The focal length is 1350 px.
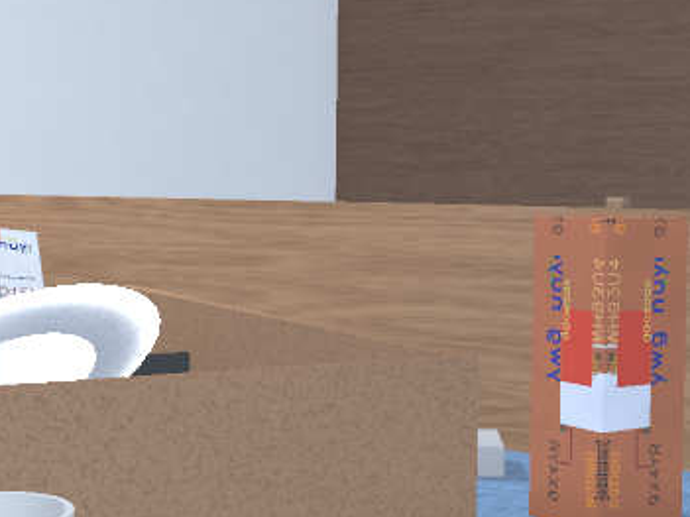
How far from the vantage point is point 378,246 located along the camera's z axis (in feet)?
4.223

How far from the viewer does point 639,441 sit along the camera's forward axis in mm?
850

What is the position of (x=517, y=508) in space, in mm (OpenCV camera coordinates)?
(118, 171, 917)

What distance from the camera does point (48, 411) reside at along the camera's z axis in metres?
0.667

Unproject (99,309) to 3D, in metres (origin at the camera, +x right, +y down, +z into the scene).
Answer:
(-0.170, 0.035, 0.949)

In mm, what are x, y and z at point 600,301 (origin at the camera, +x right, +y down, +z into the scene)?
(159, 27, 831)

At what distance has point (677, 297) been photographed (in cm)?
86.2

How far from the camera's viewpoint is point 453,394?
2.554ft

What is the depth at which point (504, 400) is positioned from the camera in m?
1.224

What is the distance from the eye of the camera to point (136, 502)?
0.691 meters

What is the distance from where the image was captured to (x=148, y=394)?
69.1 cm

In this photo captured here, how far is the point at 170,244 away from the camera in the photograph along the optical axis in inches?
55.86
